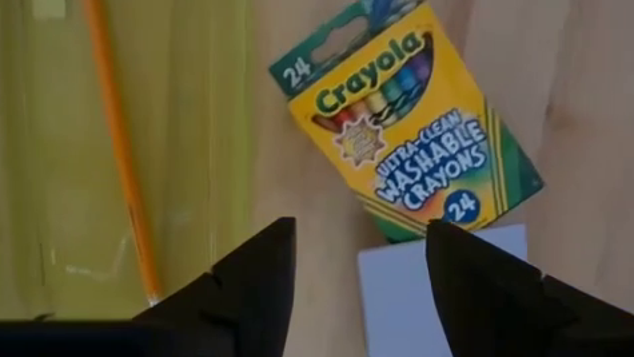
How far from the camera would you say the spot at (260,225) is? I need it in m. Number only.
0.219
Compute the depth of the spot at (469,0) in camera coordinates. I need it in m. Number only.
0.199
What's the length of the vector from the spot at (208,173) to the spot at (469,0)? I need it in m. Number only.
0.149
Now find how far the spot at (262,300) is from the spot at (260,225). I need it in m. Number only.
0.148
